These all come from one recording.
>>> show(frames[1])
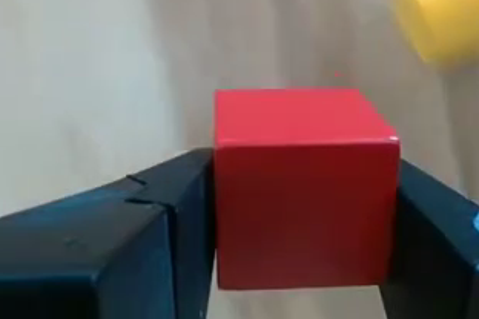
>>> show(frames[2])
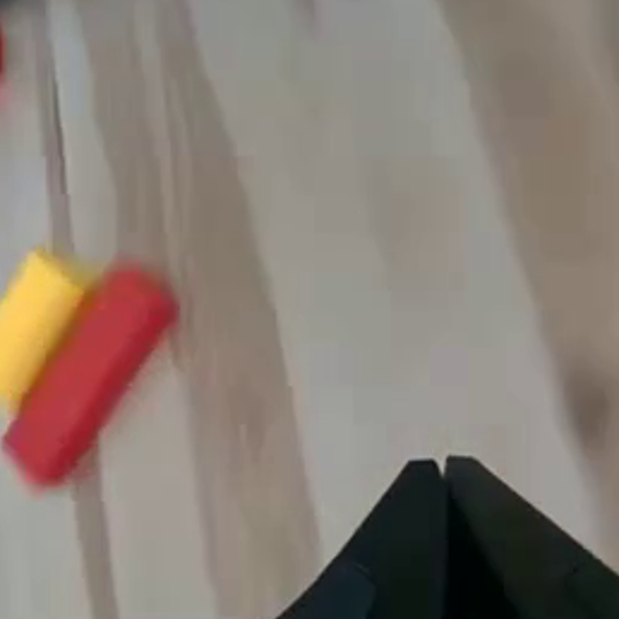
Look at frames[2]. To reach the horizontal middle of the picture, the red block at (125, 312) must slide right.
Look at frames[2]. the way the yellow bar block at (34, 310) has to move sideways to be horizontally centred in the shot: right.
